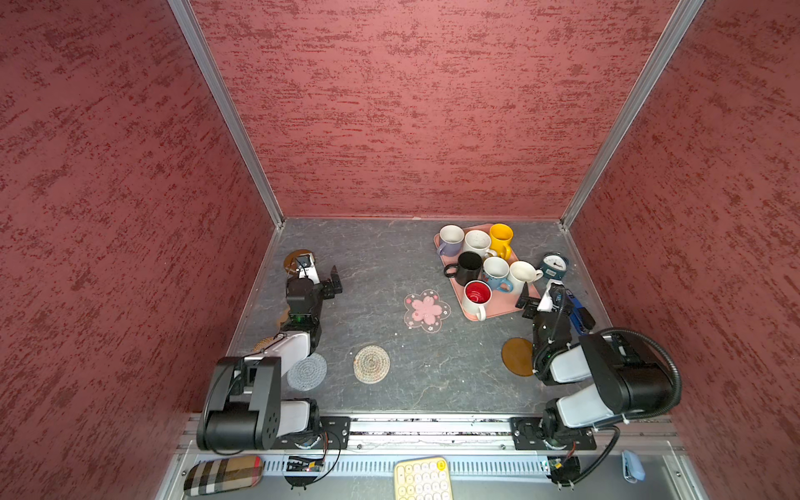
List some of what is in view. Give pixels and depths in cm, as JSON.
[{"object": "plaid glasses case", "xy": [213, 474], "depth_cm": 68.0}]
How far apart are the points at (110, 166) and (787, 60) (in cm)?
125.4
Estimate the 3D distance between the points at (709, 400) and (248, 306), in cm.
129.2
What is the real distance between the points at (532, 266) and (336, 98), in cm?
79.1
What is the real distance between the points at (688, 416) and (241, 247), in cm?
133.6
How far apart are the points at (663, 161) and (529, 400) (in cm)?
73.3
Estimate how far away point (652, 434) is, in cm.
77.5
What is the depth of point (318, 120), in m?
0.942
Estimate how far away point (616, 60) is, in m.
0.808
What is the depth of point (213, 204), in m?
0.868
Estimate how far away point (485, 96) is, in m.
0.875
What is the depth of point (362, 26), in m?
0.745
